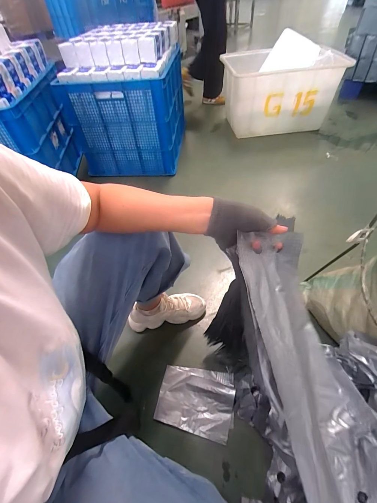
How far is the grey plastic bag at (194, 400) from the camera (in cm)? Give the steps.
Endpoints: (158, 394), (233, 413)
True size ≈ 22.5 cm
Size in pixels = √((233 − 158)² + (413 − 394)²) = 77 px
Focal length ≈ 240 px
Distance from the camera = focal length × true size / size in pixels = 240 × 22.5 / 77 = 70.1 cm
